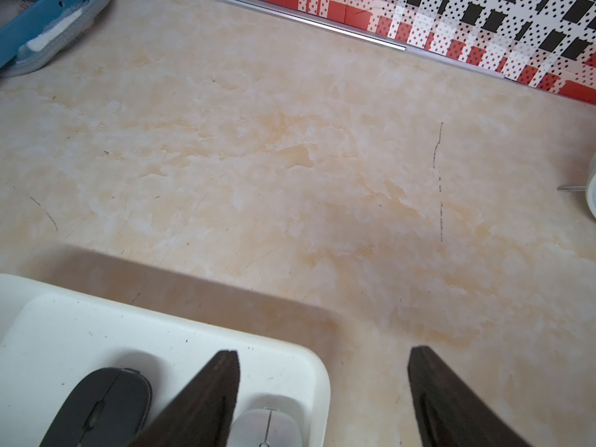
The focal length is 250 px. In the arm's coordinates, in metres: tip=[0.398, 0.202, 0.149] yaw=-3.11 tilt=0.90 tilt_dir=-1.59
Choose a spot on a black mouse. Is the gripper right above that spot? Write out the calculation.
Black mouse: at (100, 419)
Going straight down, the gripper lands at: (309, 360)
Error right in the picture ≈ -0.138 m
Error up in the picture ≈ -0.035 m
Picture right, in the arm's axes = (cos(yaw), sin(yaw)) = (cos(-3.11), sin(-3.11)) = (-1.000, -0.032)
Picture up, in the arm's axes = (-sin(yaw), cos(yaw)) = (0.032, -1.000)
Move = error right × picture right + error up × picture up = -0.138 × (-1.000, -0.032) + (-0.035) × (0.032, -1.000) = (0.137, 0.039) m
Goal = tip + move = (0.398, 0.202) + (0.137, 0.039) = (0.535, 0.241) m
Distance to move = √(0.137² + 0.039²) = 0.142 m
Lined up (within 0.02 m)? 0.142 ≥ 0.02, so no
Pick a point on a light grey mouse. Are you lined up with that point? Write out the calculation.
Light grey mouse: at (264, 430)
Going straight down, the gripper lands at: (309, 360)
Error right in the picture ≈ -0.030 m
Error up in the picture ≈ -0.042 m
Picture right, in the arm's axes = (cos(yaw), sin(yaw)) = (cos(-3.11), sin(-3.11)) = (-1.000, -0.032)
Picture up, in the arm's axes = (-sin(yaw), cos(yaw)) = (0.032, -1.000)
Move = error right × picture right + error up × picture up = -0.030 × (-1.000, -0.032) + (-0.042) × (0.032, -1.000) = (0.029, 0.043) m
Goal = tip + move = (0.398, 0.202) + (0.029, 0.043) = (0.427, 0.245) m
Distance to move = √(0.029² + 0.043²) = 0.052 m
Lined up (within 0.02 m)? 0.052 ≥ 0.02, so no
